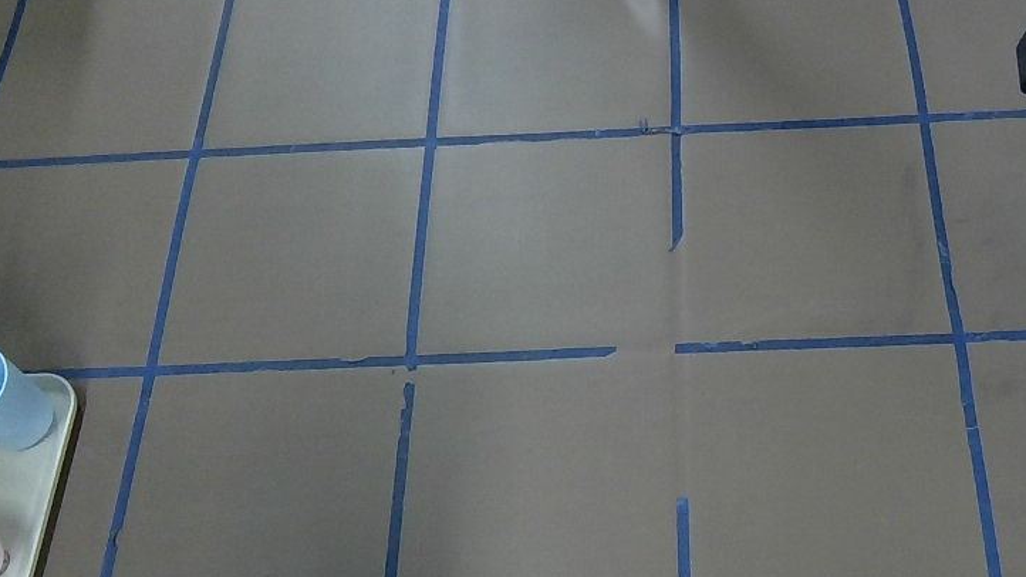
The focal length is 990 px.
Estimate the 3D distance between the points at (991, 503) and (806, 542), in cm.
15.5
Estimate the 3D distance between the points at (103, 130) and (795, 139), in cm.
71.3
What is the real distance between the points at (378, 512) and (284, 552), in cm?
8.4
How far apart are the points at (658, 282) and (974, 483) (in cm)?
32.7
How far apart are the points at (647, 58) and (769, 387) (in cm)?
38.6
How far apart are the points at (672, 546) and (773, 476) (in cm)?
10.3
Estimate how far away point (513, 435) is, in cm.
86.1
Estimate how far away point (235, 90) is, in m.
1.03
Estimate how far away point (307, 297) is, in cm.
93.1
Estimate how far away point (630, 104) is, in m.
0.99
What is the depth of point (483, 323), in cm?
90.6
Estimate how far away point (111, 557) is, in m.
0.83
